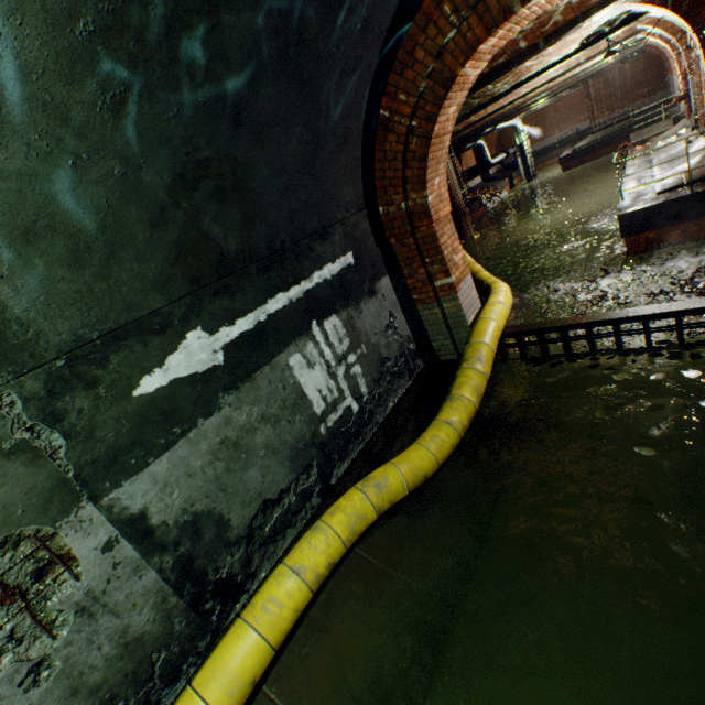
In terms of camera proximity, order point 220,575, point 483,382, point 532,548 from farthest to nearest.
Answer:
point 483,382
point 532,548
point 220,575

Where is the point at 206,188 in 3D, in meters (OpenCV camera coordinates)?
(-1.16, -1.30, 2.79)

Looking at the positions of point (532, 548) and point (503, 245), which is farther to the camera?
point (503, 245)

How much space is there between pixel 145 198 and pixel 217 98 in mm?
882

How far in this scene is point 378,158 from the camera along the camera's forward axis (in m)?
4.62

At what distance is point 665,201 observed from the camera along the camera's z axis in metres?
9.09

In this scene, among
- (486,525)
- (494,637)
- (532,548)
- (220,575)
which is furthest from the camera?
(486,525)

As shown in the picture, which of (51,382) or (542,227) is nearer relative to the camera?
(51,382)

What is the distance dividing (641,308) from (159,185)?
17.6 feet

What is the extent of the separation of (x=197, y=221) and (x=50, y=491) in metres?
2.13

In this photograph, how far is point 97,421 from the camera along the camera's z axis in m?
2.43

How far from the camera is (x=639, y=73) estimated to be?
86.2 ft

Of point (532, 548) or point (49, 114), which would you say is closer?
point (49, 114)

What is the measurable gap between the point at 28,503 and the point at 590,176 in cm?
3794

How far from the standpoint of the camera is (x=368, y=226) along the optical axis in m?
4.83

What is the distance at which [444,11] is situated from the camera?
138 inches

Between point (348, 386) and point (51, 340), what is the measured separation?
2866 mm

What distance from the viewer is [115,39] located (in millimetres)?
1837

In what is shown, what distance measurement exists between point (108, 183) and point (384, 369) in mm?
3599

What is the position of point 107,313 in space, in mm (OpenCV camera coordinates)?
(-1696, -271, 2439)

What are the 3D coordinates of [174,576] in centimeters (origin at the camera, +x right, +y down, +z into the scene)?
(-138, 174, 273)

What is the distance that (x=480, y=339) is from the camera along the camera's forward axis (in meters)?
4.95

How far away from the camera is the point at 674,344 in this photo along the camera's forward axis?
4277 mm
